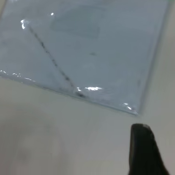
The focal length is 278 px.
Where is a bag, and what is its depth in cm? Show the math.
Location: (79, 37)
Edges: (3, 10), (155, 54)
Span in the image = sqrt((155 - 3)^2 + (54 - 10)^2) = 158 px
Physical span: about 30.5 cm
Distance = focal length * physical span / span in the image = 278 * 30.5 / 158 = 53.7 cm
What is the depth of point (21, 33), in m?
0.52
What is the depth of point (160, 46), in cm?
46.3
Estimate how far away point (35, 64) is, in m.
0.49
